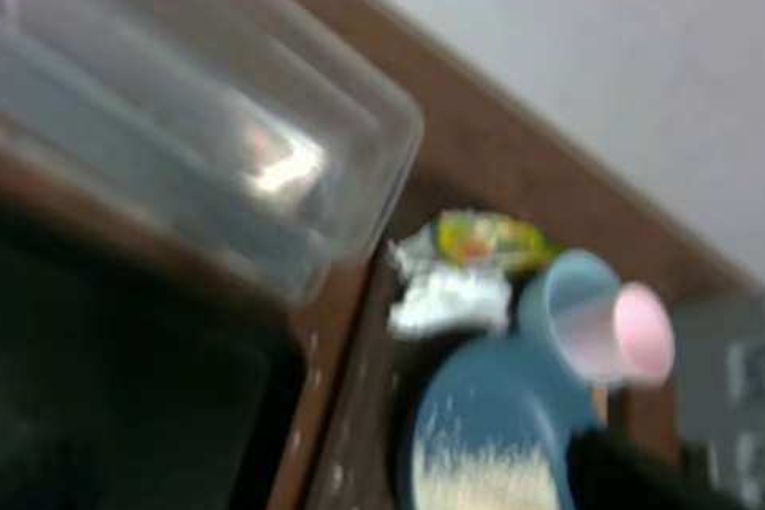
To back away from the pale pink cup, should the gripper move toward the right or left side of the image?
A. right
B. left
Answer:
B. left
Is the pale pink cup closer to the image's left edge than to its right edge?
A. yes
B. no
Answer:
B. no
